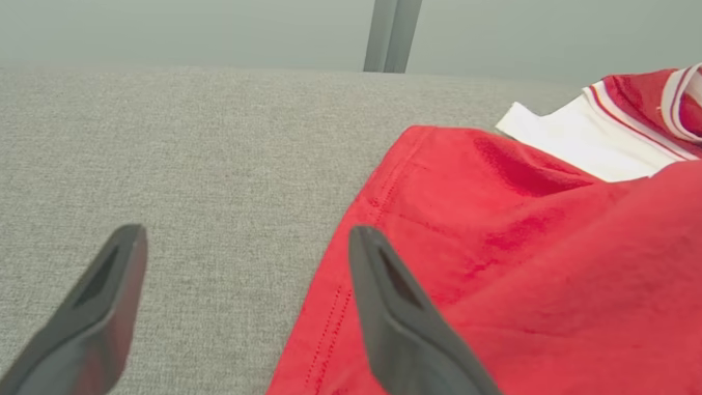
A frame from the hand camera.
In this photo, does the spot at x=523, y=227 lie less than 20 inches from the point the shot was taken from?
Yes.
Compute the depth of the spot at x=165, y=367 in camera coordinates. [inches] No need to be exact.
7 inches.
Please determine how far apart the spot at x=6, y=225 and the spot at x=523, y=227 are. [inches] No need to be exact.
10 inches.
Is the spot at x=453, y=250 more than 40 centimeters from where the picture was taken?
No.
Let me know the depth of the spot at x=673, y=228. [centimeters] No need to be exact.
25 centimeters.
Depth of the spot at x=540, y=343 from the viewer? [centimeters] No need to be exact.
21 centimeters.
